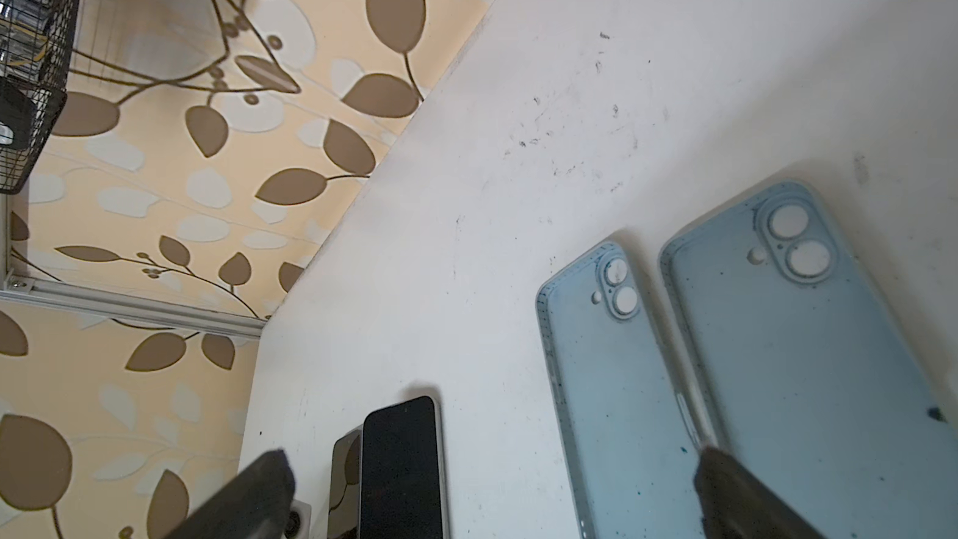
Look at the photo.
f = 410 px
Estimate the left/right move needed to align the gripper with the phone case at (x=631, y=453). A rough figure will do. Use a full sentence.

For the fingers to line up with the phone case at (x=631, y=453), the hand should shift 7 cm to the right.

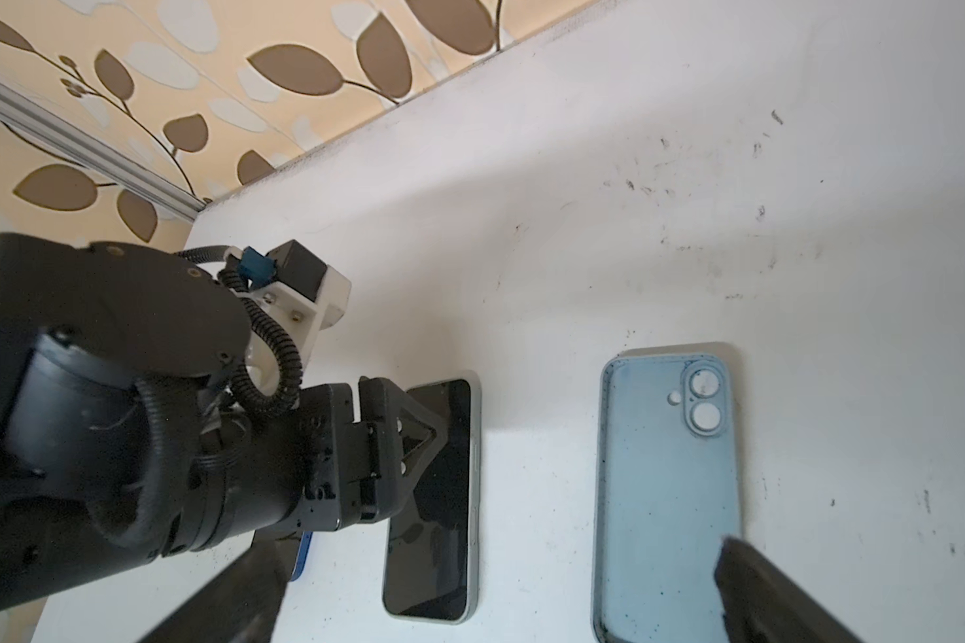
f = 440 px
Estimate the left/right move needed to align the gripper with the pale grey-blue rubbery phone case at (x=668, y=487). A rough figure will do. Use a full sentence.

For the fingers to line up with the pale grey-blue rubbery phone case at (x=668, y=487), the hand should shift 9 cm to the right.

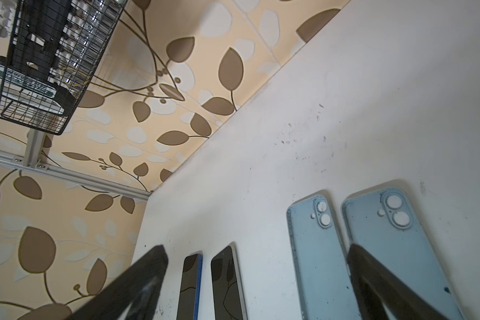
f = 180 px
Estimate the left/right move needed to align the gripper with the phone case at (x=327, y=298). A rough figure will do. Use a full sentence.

For the fingers to line up with the phone case at (x=327, y=298), the hand should shift 9 cm to the right.

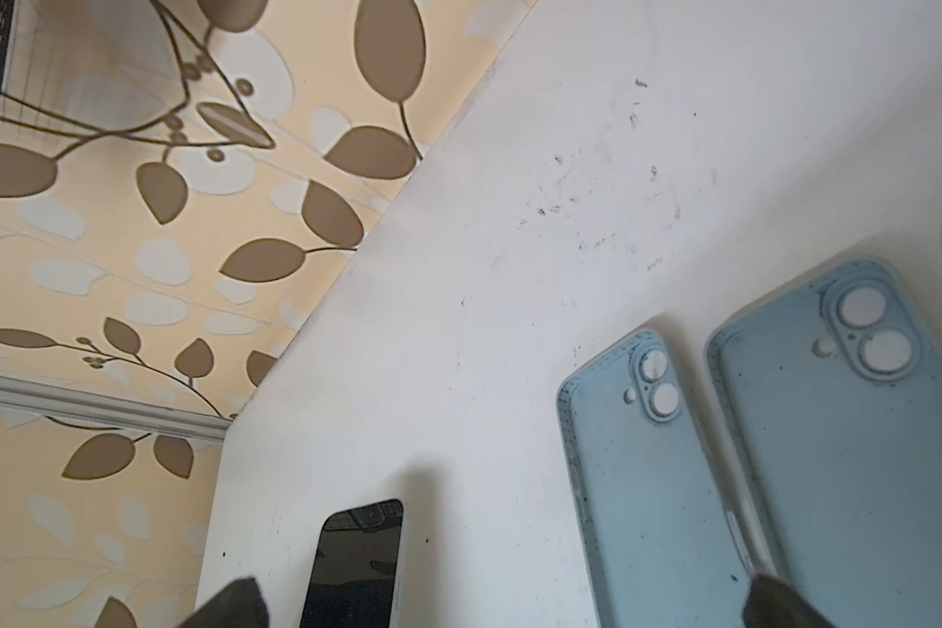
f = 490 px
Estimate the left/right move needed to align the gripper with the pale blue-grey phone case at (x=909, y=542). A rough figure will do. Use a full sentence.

For the fingers to line up with the pale blue-grey phone case at (x=909, y=542), the hand should shift 13 cm to the right.

